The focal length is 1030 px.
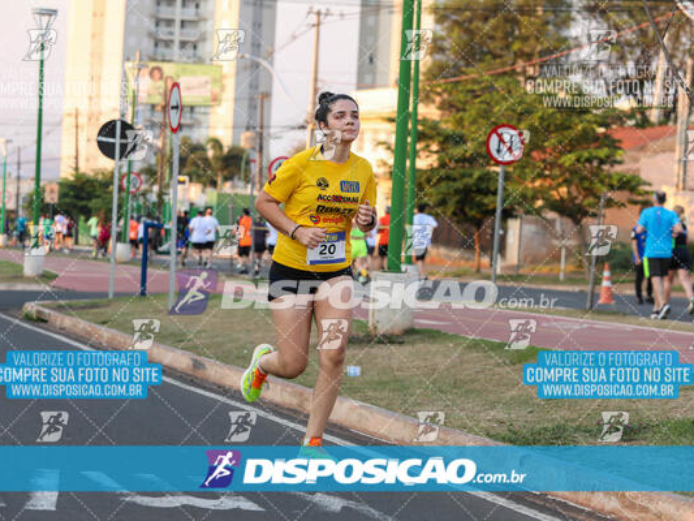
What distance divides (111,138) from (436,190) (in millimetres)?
19836

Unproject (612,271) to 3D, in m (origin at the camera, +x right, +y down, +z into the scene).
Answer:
(8.87, 0.37, 34.45)

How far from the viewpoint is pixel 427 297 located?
65.3 ft

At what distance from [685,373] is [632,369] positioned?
56 cm

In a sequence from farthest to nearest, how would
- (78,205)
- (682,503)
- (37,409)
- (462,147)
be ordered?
(78,205)
(462,147)
(37,409)
(682,503)

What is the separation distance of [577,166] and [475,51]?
17.5 meters

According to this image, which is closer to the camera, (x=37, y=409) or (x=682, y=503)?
(x=682, y=503)

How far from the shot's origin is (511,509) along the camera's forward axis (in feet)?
17.6

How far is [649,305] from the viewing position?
20.5m

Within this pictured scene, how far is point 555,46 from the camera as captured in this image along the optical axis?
4069 centimetres

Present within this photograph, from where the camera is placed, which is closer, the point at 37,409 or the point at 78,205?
the point at 37,409

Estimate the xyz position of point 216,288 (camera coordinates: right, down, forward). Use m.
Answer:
(-2.52, 0.54, 19.90)

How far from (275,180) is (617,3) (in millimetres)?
42723

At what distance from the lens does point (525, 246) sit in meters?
41.4

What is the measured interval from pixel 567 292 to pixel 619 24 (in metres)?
17.6

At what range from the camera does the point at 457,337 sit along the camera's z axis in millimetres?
11076

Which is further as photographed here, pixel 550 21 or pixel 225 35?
pixel 550 21

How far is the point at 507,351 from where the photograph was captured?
9851 mm

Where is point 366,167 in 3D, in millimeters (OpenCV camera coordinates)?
(112, -534, 5915)

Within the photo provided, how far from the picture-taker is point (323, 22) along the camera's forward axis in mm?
35841

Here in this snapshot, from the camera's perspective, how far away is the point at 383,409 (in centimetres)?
754

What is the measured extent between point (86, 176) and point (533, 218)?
29.5 meters

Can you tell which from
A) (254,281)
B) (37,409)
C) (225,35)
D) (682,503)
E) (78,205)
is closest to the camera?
(682,503)
